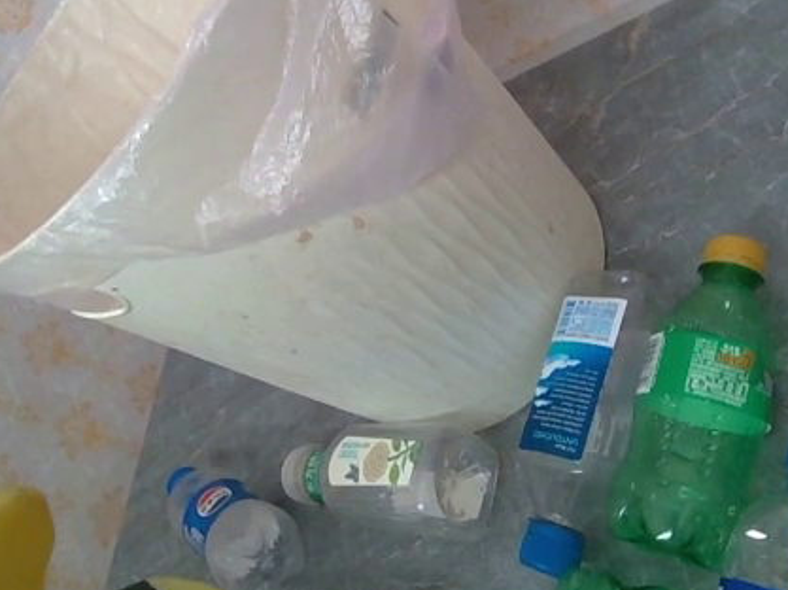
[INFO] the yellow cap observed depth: 373 millimetres
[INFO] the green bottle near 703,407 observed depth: 333 millimetres
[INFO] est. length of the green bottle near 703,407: 157 millimetres
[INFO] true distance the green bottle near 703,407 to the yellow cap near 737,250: 88 millimetres
